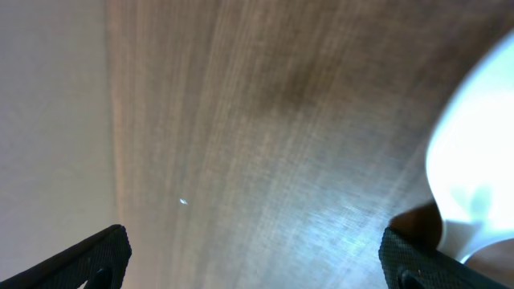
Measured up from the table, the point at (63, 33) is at 3.0 centimeters.
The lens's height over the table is 9.7 centimeters.
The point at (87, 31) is 1.5 centimeters above the table.
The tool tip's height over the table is 3.5 centimeters.
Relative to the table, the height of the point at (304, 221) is 0.0 centimeters.
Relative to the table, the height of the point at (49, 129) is 4.7 centimeters.
